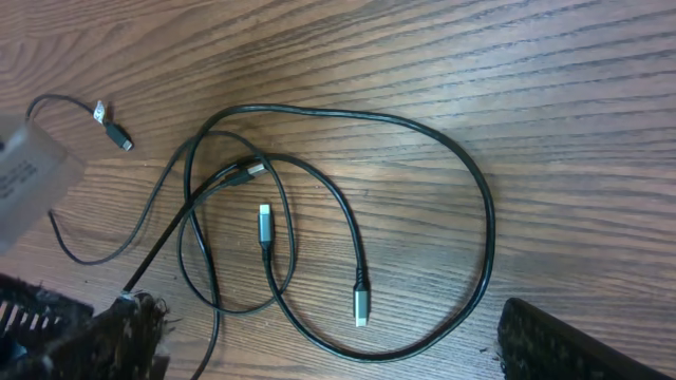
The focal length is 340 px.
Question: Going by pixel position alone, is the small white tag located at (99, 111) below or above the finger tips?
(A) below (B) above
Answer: B

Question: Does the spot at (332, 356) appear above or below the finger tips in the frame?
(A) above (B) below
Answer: B

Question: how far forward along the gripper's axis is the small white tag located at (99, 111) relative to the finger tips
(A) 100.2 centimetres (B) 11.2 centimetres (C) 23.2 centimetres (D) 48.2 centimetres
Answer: C

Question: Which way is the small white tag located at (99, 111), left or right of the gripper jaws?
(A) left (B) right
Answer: A

